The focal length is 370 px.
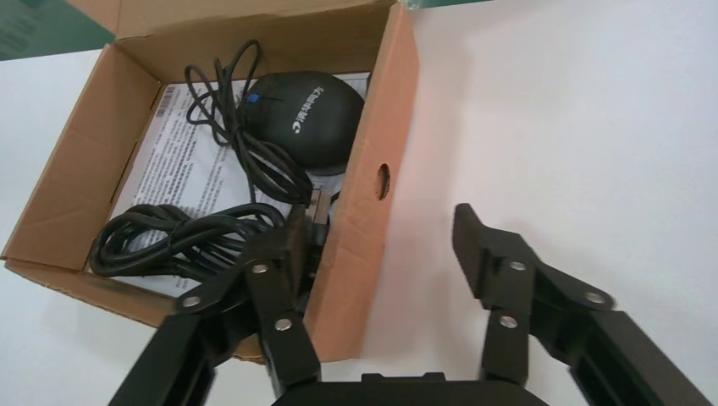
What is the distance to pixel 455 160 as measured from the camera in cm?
20.2

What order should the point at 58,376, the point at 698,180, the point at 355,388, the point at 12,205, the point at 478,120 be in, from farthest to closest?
the point at 12,205 > the point at 58,376 > the point at 478,120 > the point at 698,180 > the point at 355,388

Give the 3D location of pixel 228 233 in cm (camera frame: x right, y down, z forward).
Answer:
(-7.2, 1.4, 20.0)

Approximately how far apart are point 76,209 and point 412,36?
259 millimetres

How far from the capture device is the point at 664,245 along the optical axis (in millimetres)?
157

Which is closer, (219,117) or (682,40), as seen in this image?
(682,40)

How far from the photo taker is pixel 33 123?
1.252ft

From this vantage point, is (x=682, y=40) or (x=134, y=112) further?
(x=134, y=112)

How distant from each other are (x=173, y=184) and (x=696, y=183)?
304mm

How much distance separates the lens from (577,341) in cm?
9.6

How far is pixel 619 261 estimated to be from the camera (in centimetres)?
16.1

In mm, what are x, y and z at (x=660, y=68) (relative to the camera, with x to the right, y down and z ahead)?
(145, -67, 177)

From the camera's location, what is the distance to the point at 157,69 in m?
0.29

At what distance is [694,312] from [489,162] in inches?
4.13

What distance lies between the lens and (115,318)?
25.8cm

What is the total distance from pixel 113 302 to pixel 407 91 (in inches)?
7.77

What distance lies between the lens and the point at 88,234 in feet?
0.89

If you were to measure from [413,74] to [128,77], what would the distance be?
228 mm

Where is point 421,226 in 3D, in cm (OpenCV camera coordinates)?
(3.2, 1.0, 19.9)

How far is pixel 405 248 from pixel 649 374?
131 mm

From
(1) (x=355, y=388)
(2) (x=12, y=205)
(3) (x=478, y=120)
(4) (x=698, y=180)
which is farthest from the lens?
(2) (x=12, y=205)

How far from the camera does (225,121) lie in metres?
0.22

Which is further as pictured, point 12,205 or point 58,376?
point 12,205
